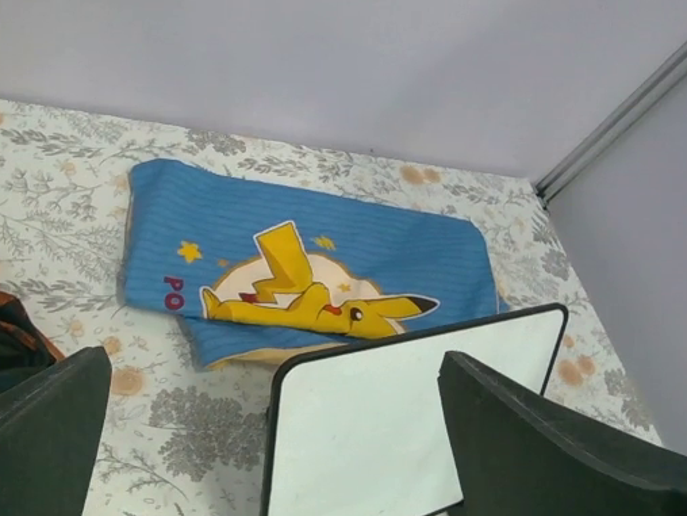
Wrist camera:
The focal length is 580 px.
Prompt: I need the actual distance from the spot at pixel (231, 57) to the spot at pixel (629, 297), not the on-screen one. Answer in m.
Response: 0.683 m

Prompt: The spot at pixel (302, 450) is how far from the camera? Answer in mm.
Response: 418 mm

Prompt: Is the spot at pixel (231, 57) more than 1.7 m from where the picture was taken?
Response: No

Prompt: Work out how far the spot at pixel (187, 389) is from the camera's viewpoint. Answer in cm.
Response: 54.0 cm

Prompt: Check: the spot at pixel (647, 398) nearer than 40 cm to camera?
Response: No

